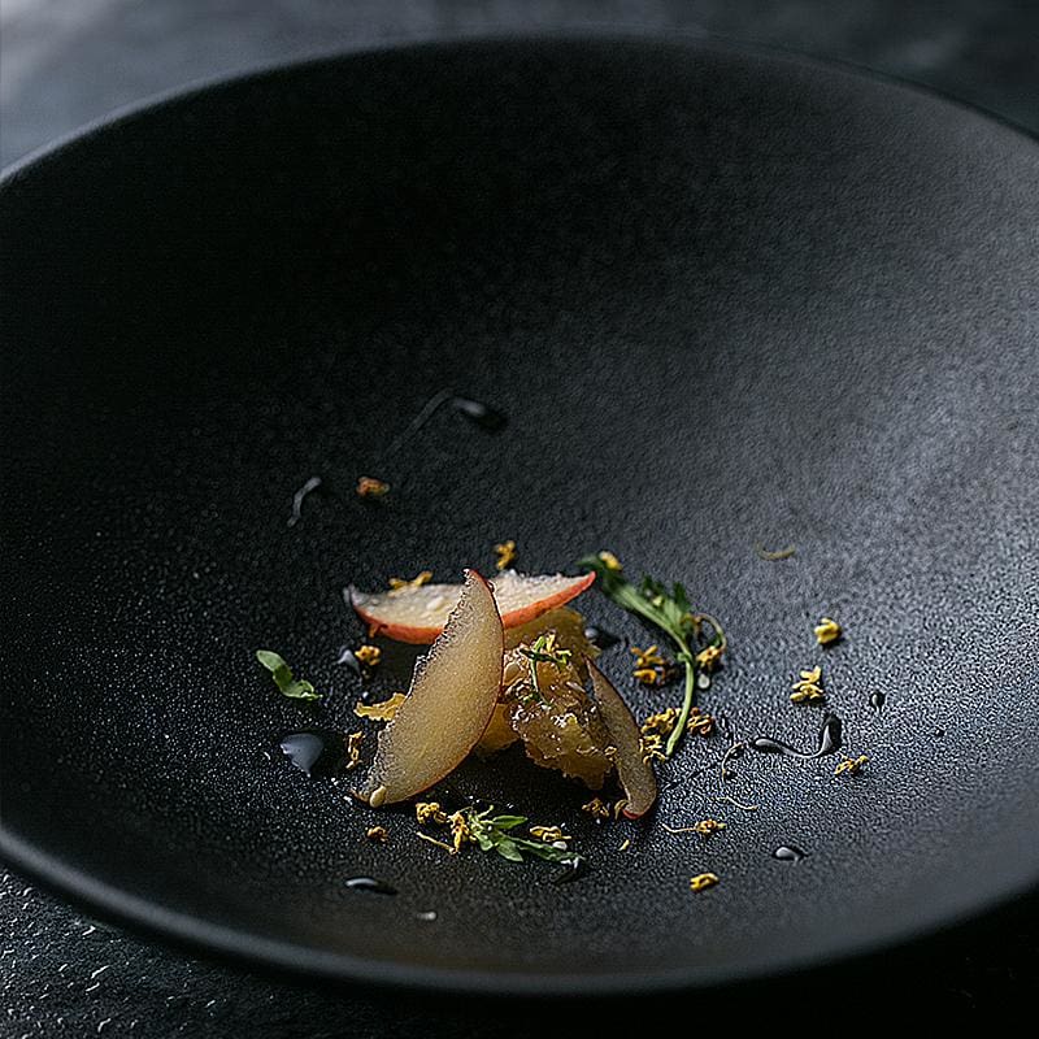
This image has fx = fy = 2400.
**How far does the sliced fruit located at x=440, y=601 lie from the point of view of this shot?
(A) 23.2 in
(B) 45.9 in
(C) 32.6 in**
(A) 23.2 in

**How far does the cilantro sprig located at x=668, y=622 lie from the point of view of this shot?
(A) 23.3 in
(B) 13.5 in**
(A) 23.3 in

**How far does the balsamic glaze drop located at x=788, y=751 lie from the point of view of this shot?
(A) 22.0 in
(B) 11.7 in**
(A) 22.0 in

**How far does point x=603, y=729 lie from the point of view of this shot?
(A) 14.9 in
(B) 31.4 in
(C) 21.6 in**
(C) 21.6 in

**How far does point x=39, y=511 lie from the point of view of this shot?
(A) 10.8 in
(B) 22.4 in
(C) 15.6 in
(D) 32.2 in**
(B) 22.4 in

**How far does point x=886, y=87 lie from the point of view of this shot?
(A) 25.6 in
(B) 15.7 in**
(A) 25.6 in

